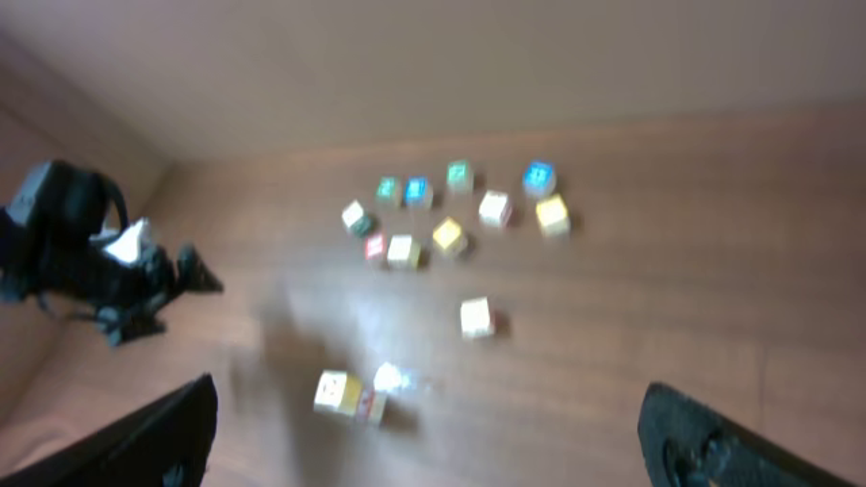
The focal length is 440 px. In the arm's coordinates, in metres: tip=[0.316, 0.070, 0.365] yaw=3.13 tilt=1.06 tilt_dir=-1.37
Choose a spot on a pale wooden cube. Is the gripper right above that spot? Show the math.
Pale wooden cube: at (476, 313)
Where the gripper would land: below the picture
Offset right in the picture ≈ -0.075 m
Offset up in the picture ≈ 0.186 m
Picture right, in the arm's axes = (cos(yaw), sin(yaw)) = (cos(3.13), sin(3.13)) = (-1.000, 0.012)
Picture up, in the arm's axes = (-sin(yaw), cos(yaw)) = (-0.012, -1.000)
Move = offset right * picture right + offset up * picture up = -0.075 * (-1.000, 0.012) + 0.186 * (-0.012, -1.000) = (0.073, -0.187) m
New position = tip + move = (0.316, 0.070) + (0.073, -0.187) = (0.389, -0.117) m
Distance to move = sqrt(0.073^2 + (-0.187)^2) = 0.201 m
Lined up (within 0.02 m)? 0.201 >= 0.02, so no
